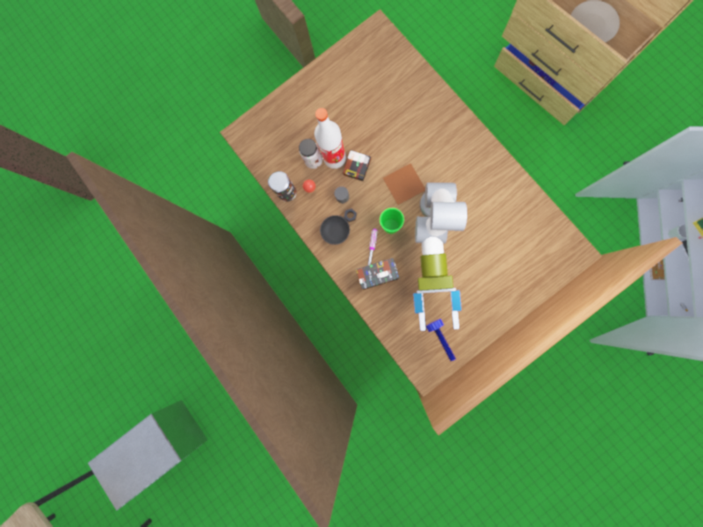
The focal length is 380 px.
A string stretched from the tile at pixel (404,184) to the bowl at pixel (335,229) would measure 0.28 meters.
From the lens, the cup at pixel (392,220) is about 1.27 meters away.
Between the can at pixel (282,186) and the surface at (291,321), the object deeper in the scene is the surface at (291,321).
The depth at the surface at (362,170) is 1.28 meters.
The bowl at pixel (335,229) lies at roughly 1.28 meters from the camera.
